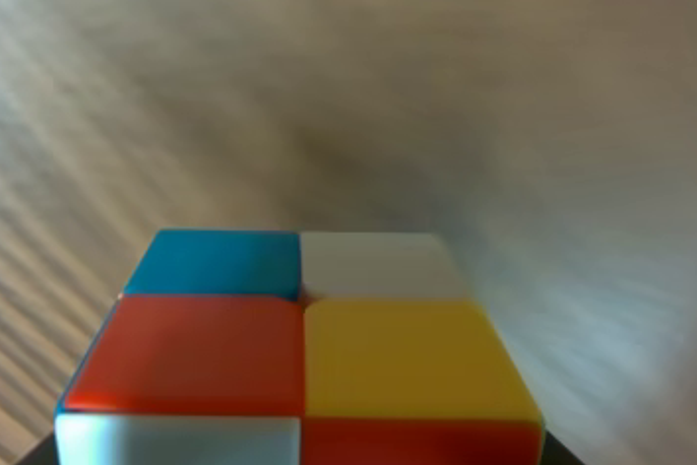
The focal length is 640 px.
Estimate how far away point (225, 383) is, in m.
0.068
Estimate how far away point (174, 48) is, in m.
0.138
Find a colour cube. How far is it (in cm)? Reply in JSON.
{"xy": [298, 410], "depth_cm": 6.5}
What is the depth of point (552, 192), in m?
0.160
